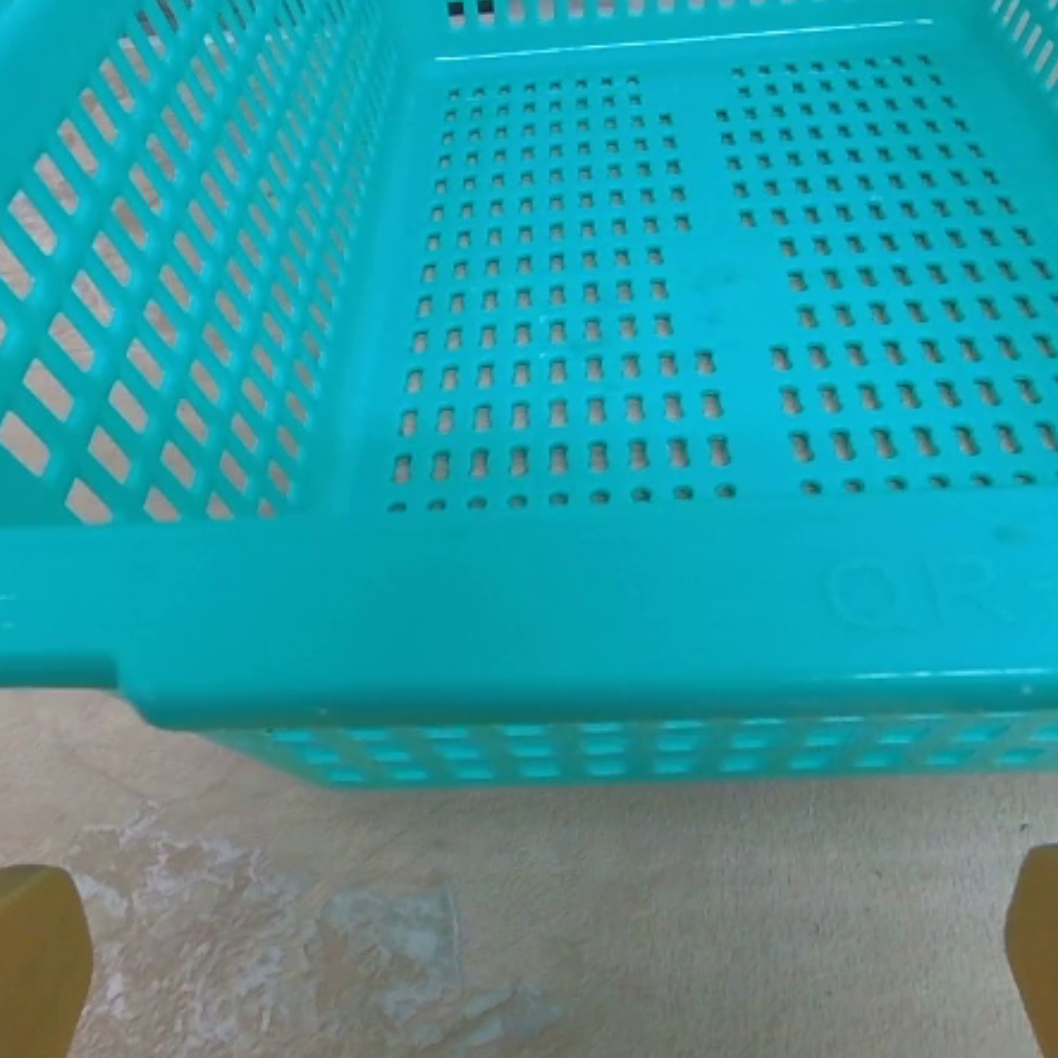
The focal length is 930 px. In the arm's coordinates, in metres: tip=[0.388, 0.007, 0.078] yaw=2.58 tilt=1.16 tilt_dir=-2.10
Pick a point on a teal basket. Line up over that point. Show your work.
Teal basket: pixel (626, 383)
Going straight down, the gripper lands at: (538, 894)
Gap right in the picture ≈ 0.018 m
Gap up in the picture ≈ 0.142 m
Picture right, in the arm's axes = (cos(yaw), sin(yaw)) = (cos(2.58), sin(2.58)) = (-0.846, 0.533)
Picture up, in the arm's axes = (-sin(yaw), cos(yaw)) = (-0.533, -0.846)
Move = gap right · picture right + gap up · picture up = 0.018 · (-0.846, 0.533) + 0.142 · (-0.533, -0.846) = (-0.091, -0.111) m
Target = tip + move = (0.388, 0.007) + (-0.091, -0.111) = (0.297, -0.104) m
Distance to move = √((-0.091)² + (-0.111)²) = 0.144 m
Lined up already (within 0.02 m)? 0.144 ≥ 0.02, so no
